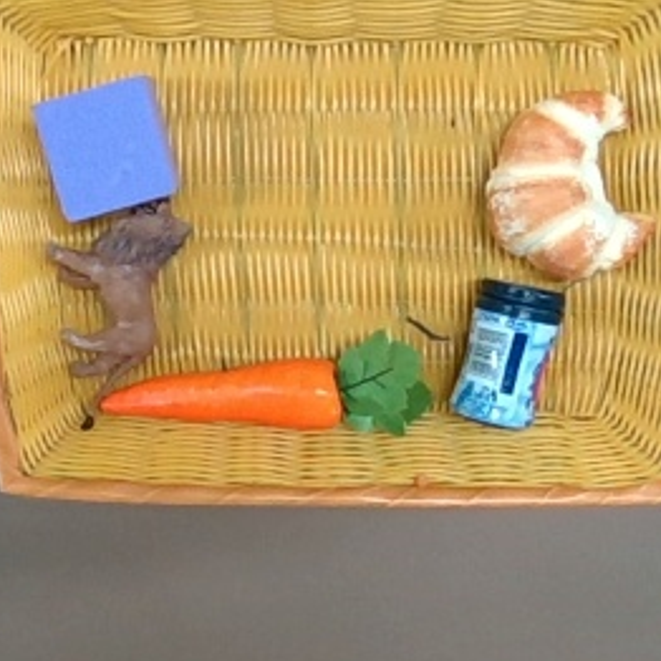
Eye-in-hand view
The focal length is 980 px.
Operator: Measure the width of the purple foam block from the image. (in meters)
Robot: 0.061 meters.
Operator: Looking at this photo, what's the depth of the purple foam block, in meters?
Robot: 0.493 meters.
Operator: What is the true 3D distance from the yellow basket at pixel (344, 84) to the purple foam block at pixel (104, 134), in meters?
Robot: 0.144 meters.
